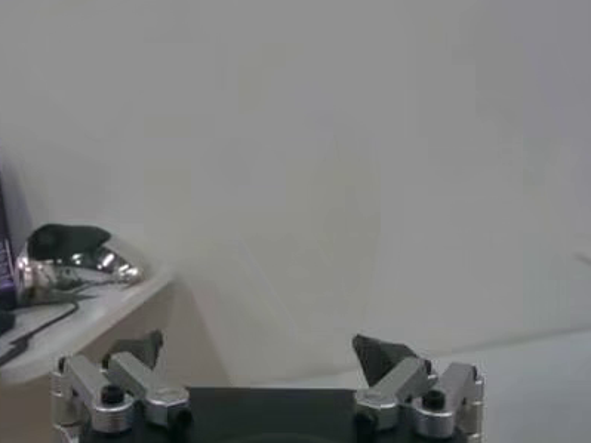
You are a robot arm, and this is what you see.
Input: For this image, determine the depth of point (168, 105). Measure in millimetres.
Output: 729mm.
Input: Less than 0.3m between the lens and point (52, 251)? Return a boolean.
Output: False
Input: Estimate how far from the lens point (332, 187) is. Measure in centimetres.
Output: 70cm.
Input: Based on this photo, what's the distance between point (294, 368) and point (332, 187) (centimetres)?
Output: 27cm.
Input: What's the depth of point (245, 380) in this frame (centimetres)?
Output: 75cm.
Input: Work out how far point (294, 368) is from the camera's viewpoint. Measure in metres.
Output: 0.73m.
